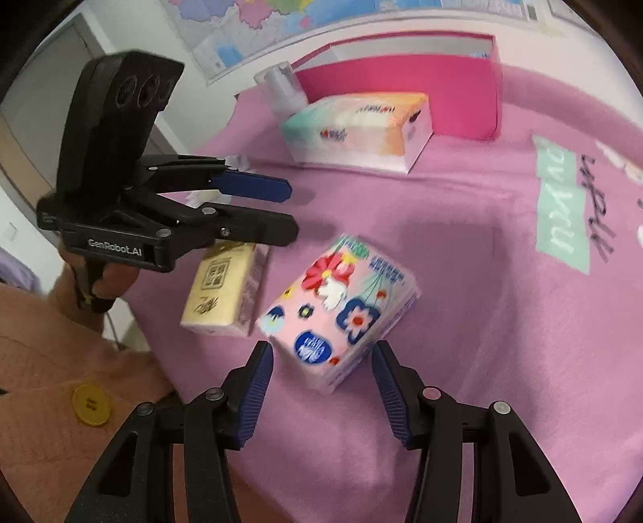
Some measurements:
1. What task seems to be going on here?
Grippers appear to be picking up or sorting small packages on a cloth-covered table.
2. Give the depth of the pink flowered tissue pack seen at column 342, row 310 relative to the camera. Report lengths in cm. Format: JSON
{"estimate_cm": 12}
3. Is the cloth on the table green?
No, it's pinkish purple.
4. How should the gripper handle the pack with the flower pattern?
Grip it gently by its sides so the soft-looking pack isn't crushed.
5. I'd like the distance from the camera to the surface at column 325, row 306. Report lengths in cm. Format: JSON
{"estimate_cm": 12}
